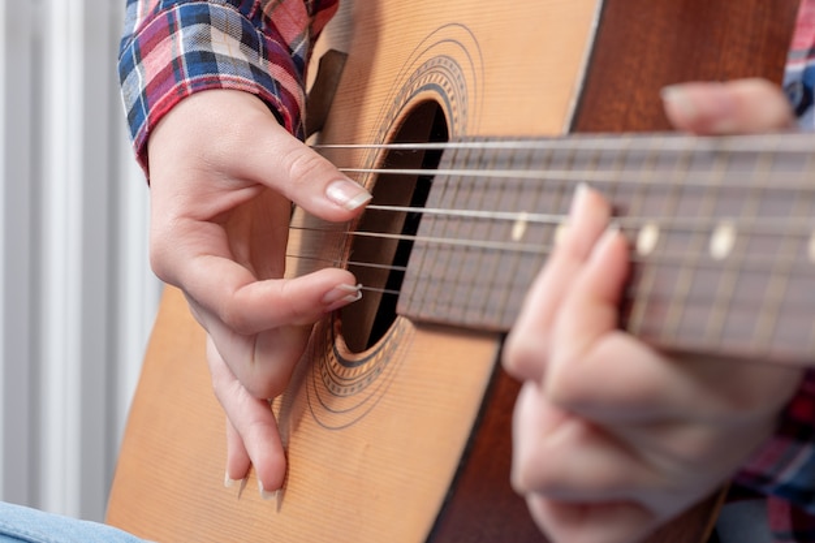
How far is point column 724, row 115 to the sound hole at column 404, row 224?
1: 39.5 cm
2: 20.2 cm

2

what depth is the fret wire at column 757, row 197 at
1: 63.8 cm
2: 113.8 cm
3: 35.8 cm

3

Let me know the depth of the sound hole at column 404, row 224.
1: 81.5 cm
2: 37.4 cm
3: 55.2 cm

3

